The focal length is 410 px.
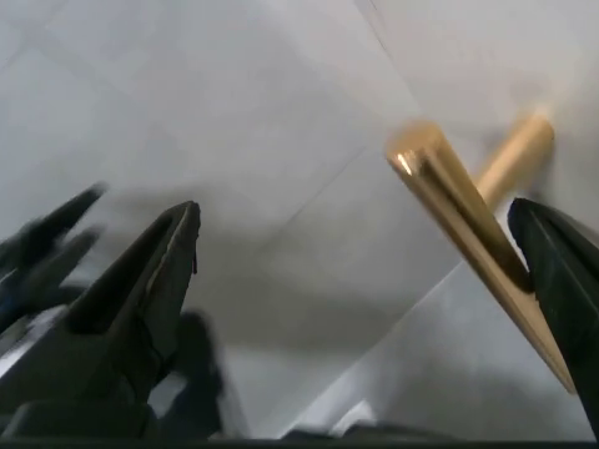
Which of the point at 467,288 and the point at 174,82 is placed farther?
the point at 467,288

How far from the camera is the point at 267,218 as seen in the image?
643 mm

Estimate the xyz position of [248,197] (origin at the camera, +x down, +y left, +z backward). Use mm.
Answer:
(-40, 73, -611)

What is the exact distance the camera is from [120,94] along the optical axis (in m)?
0.504

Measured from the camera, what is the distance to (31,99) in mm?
494

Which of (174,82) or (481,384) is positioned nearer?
(174,82)

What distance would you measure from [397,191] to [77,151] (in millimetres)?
468

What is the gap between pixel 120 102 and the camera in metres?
0.511

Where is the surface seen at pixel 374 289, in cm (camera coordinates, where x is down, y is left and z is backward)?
(13.0, -15.1, -81.0)

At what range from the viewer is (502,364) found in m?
0.691

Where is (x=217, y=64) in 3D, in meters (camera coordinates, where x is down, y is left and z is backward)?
(-0.195, 0.098, -0.505)

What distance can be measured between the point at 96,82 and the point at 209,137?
141 mm

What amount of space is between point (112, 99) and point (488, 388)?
28.53 inches

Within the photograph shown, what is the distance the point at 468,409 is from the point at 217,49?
0.690m

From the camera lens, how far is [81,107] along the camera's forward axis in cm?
50.8

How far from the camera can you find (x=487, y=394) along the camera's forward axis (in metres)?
0.685

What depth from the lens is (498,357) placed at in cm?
70.2

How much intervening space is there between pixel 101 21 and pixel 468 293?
2.438 ft

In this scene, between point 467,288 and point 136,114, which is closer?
point 136,114

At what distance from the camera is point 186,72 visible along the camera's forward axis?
0.503m

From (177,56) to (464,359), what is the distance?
681 mm
